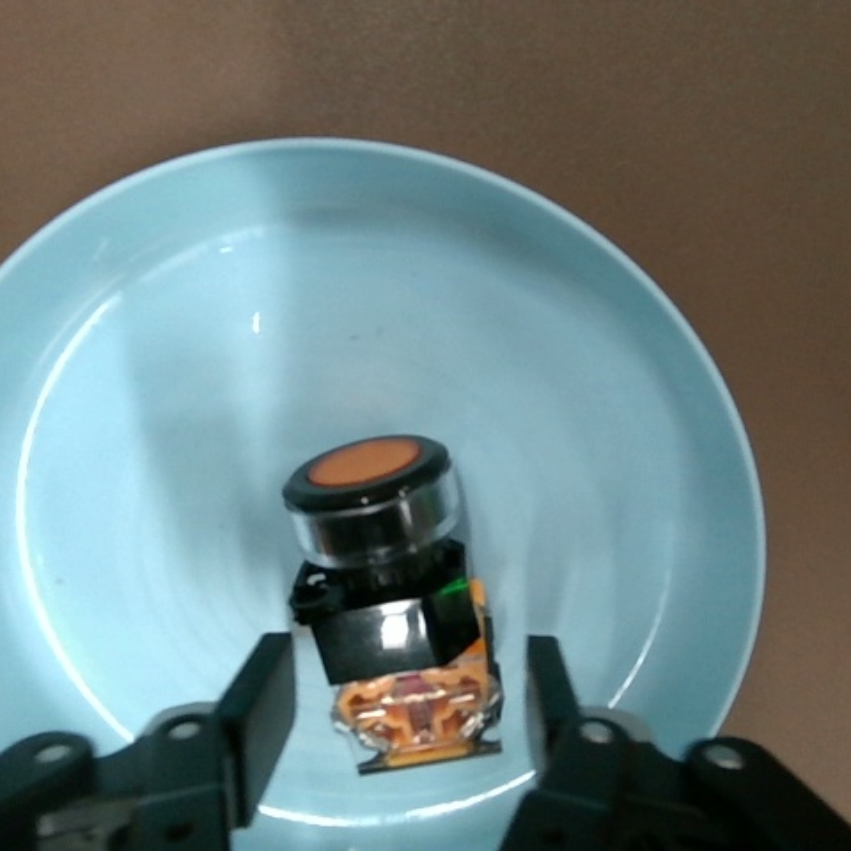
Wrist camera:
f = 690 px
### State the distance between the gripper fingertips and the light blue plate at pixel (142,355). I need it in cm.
9.9 cm, roughly.

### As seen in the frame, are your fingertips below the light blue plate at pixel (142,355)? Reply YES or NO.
YES.

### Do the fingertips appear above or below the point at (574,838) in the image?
The fingertips appear above the point at (574,838) in the image.

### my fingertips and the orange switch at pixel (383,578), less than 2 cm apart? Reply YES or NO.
NO.

